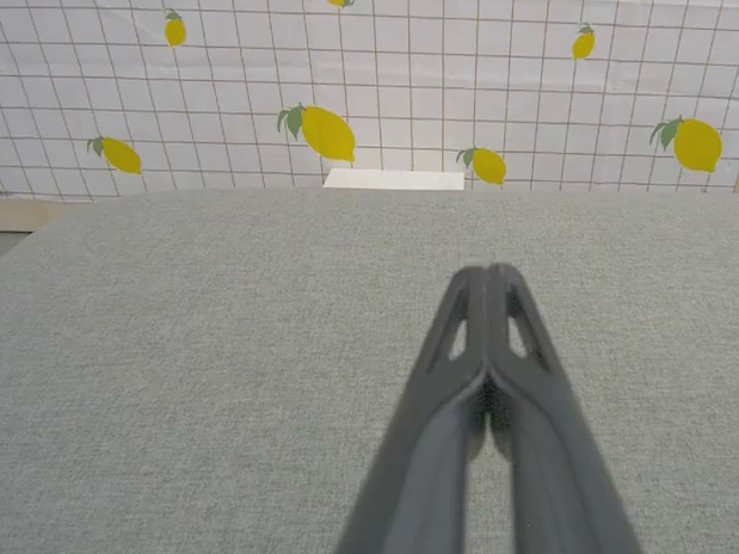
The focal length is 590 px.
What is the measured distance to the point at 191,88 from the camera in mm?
915

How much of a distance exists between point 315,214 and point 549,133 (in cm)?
59.5

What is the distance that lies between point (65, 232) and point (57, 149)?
0.679 metres

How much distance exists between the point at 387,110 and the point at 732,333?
707 millimetres

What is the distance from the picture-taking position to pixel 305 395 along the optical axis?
10.20 inches

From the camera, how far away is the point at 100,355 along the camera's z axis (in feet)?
0.986

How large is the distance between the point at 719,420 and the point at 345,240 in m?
0.229

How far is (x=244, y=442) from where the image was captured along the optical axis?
24.4 centimetres

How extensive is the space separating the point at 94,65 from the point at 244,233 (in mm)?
687

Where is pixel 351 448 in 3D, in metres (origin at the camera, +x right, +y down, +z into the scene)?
(-0.006, 0.067, 0.234)

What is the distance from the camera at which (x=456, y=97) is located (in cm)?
85.9

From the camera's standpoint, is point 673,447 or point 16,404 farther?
point 16,404

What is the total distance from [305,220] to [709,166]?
2.498ft

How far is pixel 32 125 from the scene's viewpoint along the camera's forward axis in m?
0.995

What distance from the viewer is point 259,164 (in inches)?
38.38

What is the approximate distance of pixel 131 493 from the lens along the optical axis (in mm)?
233

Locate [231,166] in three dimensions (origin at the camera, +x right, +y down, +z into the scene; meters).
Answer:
(-0.223, -0.183, 0.985)

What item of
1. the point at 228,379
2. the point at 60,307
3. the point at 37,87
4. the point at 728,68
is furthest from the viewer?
the point at 37,87

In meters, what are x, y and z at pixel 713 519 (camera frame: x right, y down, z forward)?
(0.119, 0.085, 0.189)

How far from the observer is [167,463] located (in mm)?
242

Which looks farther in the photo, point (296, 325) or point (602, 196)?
point (602, 196)

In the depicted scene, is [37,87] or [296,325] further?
[37,87]

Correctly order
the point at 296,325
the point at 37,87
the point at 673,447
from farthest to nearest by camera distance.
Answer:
the point at 37,87 → the point at 296,325 → the point at 673,447
